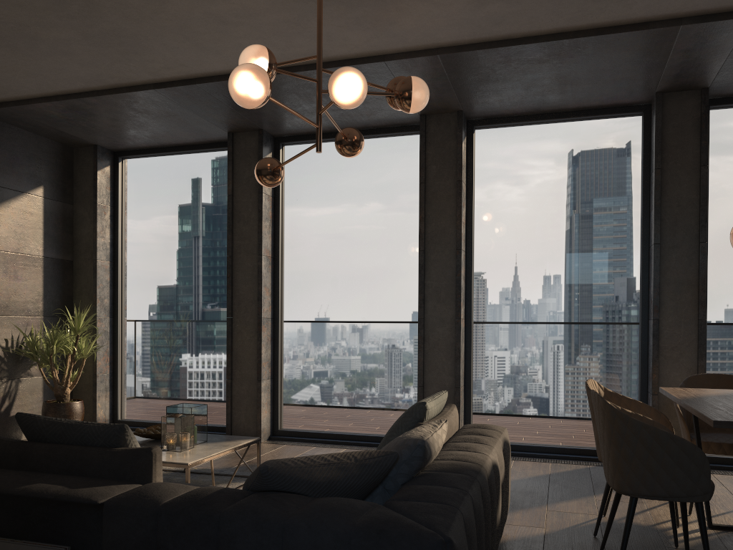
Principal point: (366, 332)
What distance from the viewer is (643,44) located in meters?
4.17

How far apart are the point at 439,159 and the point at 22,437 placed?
4.77 meters

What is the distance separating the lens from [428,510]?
188cm

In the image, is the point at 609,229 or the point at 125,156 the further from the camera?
the point at 125,156

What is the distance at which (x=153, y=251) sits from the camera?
6765mm

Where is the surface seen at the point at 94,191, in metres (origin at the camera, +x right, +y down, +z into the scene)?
(-2.86, -1.48, 6.63)

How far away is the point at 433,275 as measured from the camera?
560 cm

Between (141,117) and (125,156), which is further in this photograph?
(125,156)

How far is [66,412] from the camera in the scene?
6012 mm

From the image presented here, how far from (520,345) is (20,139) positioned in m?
5.12

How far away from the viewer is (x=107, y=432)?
7.62ft

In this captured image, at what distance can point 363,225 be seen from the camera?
6.06m

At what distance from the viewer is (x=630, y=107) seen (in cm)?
532

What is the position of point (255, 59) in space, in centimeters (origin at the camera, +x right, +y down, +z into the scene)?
(-54, -132, 307)

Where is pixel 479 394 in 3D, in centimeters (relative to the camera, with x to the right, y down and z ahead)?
(103, 56, 575)

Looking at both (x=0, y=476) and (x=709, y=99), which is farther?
(x=709, y=99)

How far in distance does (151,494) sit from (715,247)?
16.1 feet

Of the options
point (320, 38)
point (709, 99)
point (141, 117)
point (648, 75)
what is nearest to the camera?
point (320, 38)

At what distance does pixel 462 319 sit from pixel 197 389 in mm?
2909

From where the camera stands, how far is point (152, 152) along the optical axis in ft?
22.0

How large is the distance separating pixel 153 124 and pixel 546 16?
3703mm

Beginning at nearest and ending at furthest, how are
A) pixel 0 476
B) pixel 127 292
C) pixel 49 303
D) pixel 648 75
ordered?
pixel 0 476, pixel 648 75, pixel 49 303, pixel 127 292

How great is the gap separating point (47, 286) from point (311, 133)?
3.08 m
